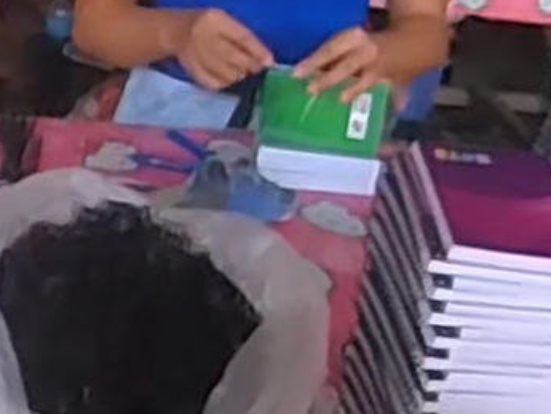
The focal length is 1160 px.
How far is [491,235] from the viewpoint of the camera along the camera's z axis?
56.7 centimetres

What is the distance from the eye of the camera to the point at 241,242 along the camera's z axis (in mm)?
921

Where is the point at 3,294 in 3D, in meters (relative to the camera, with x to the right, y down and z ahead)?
(-0.202, 0.066, 0.849)

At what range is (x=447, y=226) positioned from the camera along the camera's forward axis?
56.7 centimetres

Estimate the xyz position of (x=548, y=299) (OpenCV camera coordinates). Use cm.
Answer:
(12.5, 4.3, 55.7)

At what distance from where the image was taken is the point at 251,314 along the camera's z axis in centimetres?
86.7

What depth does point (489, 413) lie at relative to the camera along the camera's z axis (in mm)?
576

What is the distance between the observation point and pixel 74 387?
2.599 ft

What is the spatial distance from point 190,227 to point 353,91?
0.402 metres

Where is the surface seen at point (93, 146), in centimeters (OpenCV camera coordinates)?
(-21.2, -7.1, 133.9)

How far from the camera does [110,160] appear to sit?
4.252 feet

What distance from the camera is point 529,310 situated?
55.7 cm

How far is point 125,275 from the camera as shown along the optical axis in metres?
0.861
